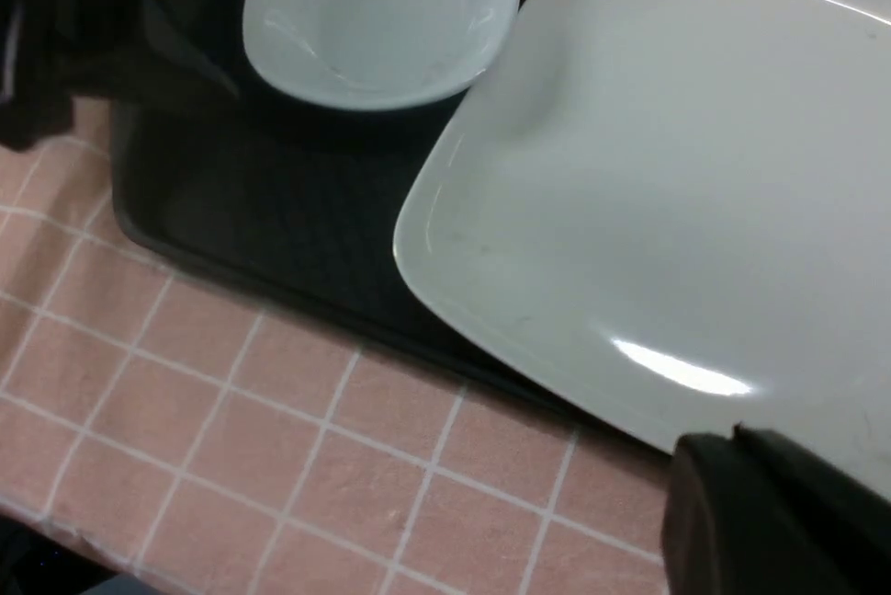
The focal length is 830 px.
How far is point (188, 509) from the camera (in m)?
0.341
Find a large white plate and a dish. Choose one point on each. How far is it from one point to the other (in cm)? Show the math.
Large white plate: pixel (695, 230), depth ≈ 34.8 cm
Dish: pixel (381, 9), depth ≈ 41.2 cm
Gap in the image plane ≈ 17.5 cm
Depth gap = 41.2 - 34.8 = 6.4 cm
Distance = √(gap in the image plane² + depth gap²) = √(17.5² + 6.4²) = 18.6 cm
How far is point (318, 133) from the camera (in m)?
0.393
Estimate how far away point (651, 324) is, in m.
0.337
